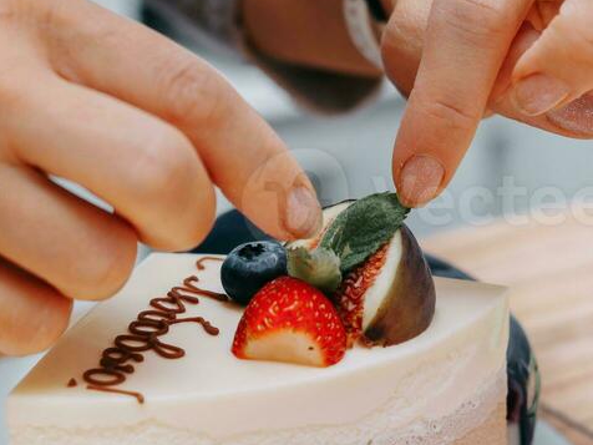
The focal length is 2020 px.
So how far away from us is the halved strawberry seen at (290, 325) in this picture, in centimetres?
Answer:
47.8 centimetres
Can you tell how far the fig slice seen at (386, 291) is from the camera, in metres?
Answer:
0.486 metres
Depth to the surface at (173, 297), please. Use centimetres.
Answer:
52.5 centimetres
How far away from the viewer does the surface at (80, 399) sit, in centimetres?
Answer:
46.3 centimetres
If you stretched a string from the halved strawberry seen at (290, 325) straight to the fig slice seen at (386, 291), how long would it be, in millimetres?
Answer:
26 millimetres
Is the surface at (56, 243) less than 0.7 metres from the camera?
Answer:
yes
